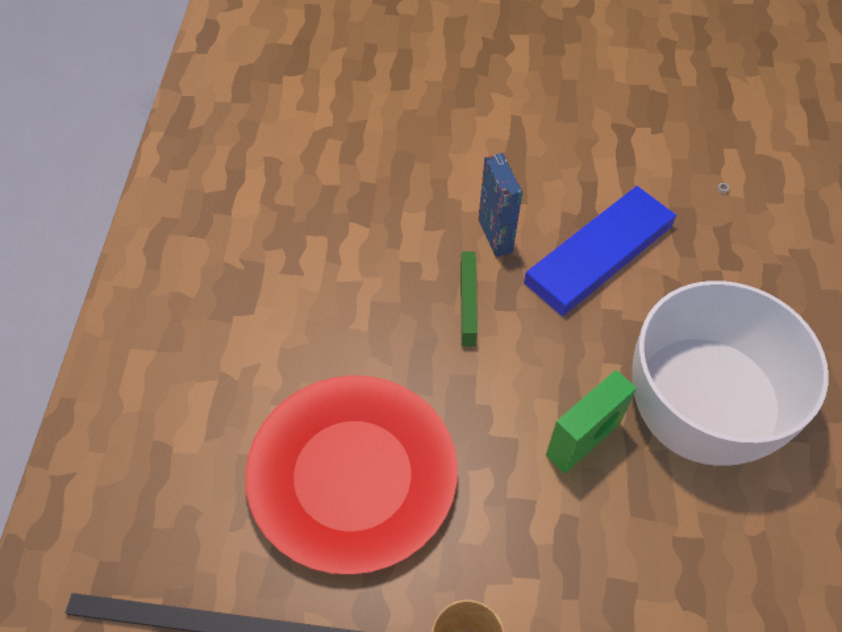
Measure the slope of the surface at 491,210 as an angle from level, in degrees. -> 90
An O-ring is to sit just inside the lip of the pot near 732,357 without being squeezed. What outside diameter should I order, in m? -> 0.128
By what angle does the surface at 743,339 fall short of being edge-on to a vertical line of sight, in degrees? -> 17
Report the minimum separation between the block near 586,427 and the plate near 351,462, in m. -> 0.069
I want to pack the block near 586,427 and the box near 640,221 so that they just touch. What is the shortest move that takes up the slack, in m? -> 0.086
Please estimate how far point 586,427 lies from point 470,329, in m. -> 0.134
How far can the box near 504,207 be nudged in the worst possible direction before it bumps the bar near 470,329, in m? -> 0.021
